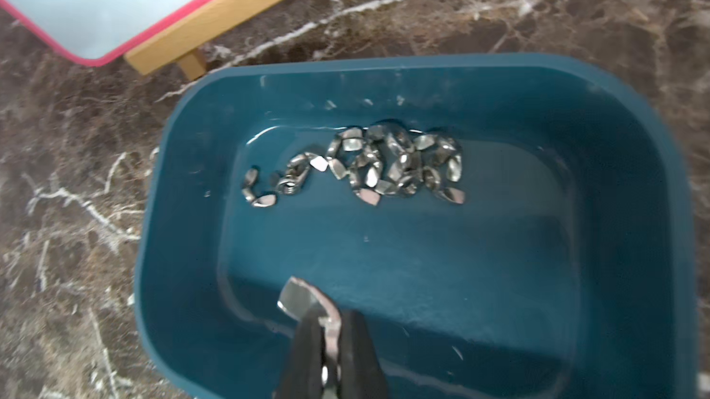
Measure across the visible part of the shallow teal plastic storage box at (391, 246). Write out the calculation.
Physical size ≈ 24.7 cm
Opposite edges: (141, 246), (692, 246)
Size in the image = 692 − 141 = 551 px
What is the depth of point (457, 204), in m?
0.19
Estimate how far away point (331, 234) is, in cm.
21.5
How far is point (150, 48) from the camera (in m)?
0.24
